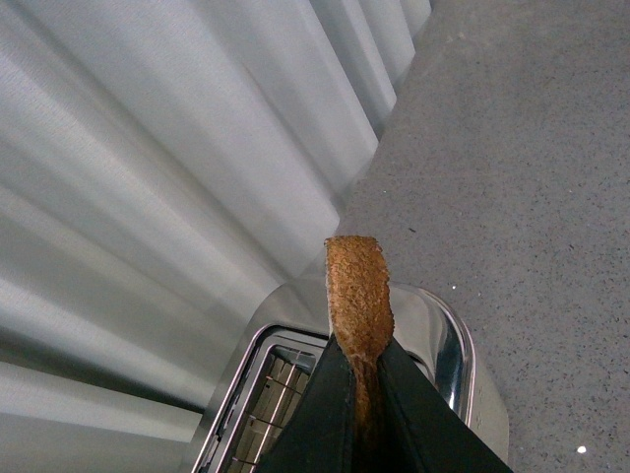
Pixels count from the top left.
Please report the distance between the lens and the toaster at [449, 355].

The camera is 0.199 m from the toaster at [449, 355].

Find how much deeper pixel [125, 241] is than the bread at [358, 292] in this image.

0.268 m farther.

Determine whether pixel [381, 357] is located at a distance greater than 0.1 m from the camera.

No.

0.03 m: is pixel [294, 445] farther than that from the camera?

Yes.

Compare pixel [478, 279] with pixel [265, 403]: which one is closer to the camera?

Pixel [265, 403], by the look of it.

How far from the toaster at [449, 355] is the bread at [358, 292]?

I get 0.130 m.

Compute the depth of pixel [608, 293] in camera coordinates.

I'd estimate 0.340 m.

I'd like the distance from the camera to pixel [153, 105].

About 0.364 m from the camera.

